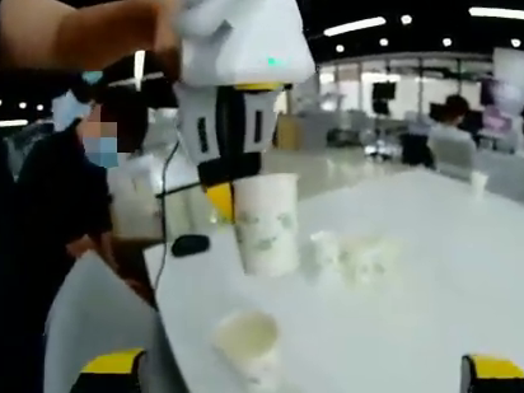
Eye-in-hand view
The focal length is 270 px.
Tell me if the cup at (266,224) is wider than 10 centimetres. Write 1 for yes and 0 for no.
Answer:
0
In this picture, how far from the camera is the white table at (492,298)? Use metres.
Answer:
0.384
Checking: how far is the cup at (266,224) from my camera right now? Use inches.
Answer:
11.7
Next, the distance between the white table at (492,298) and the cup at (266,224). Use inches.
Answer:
16.4
